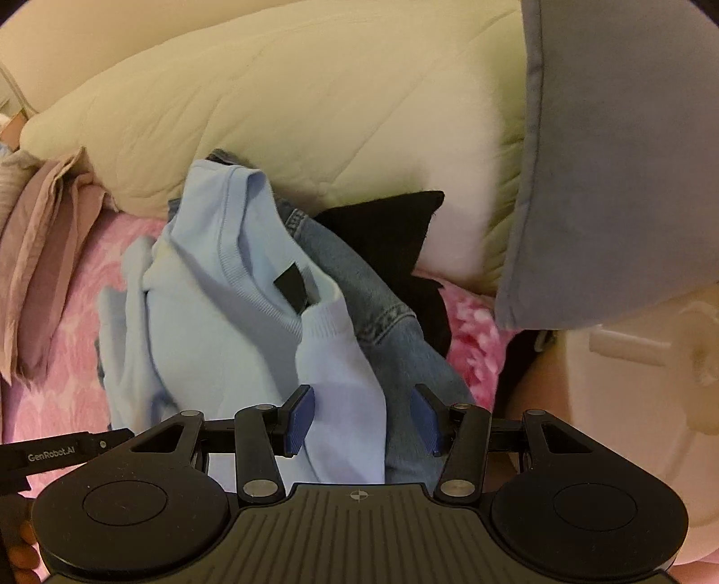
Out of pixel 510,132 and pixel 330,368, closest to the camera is pixel 330,368.
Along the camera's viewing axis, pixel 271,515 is 5.0cm out.
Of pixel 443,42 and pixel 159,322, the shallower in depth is pixel 443,42.
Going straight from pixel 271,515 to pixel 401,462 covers 14.3cm.
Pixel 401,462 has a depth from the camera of 17.7cm.
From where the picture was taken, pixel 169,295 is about 23.8cm away.
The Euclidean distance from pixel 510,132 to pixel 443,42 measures 8.7cm.
